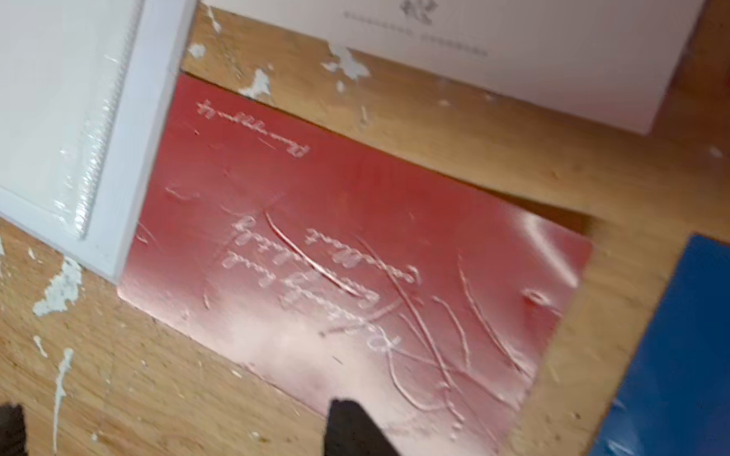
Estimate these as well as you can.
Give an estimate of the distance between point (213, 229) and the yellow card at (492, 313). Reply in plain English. I can't spot any yellow card.
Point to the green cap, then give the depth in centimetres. I can't see the green cap here.
